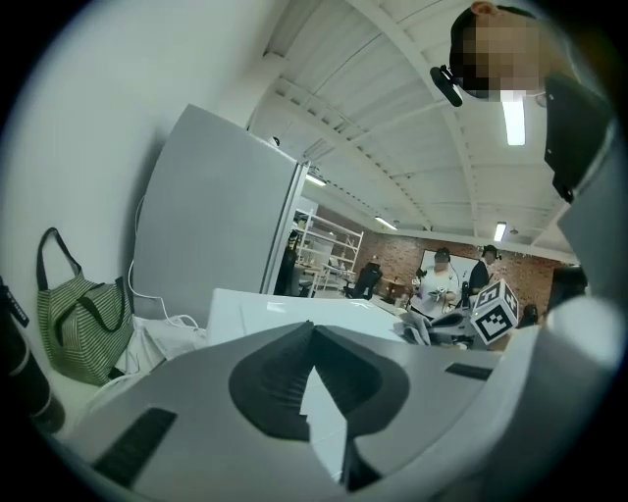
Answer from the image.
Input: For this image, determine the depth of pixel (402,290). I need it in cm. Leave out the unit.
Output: 465.5
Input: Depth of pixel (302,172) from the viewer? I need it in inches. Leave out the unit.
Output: 27.9
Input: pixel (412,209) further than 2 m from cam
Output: Yes.
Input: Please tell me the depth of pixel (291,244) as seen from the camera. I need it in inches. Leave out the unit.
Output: 77.4
